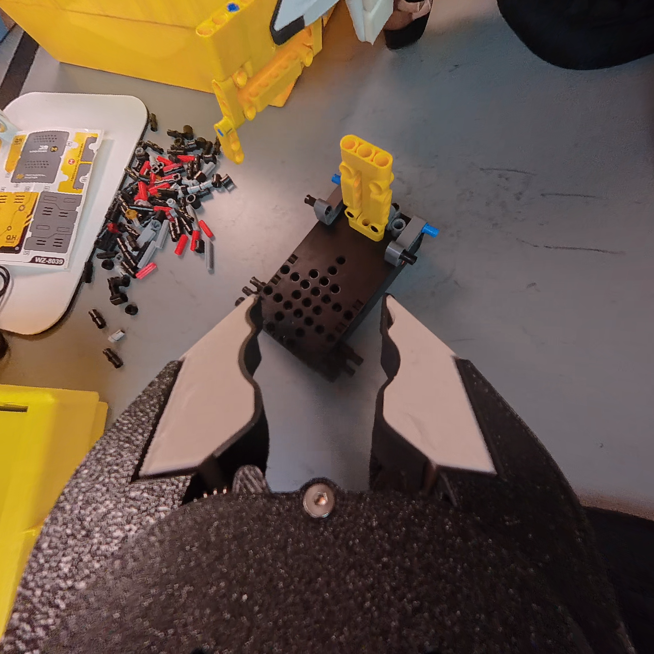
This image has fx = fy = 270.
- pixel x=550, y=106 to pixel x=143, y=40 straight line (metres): 0.306
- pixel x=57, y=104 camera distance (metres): 0.263
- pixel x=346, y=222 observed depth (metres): 0.161
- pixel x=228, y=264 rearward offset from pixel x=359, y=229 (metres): 0.045
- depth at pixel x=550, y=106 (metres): 0.190
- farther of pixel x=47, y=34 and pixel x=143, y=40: pixel x=47, y=34
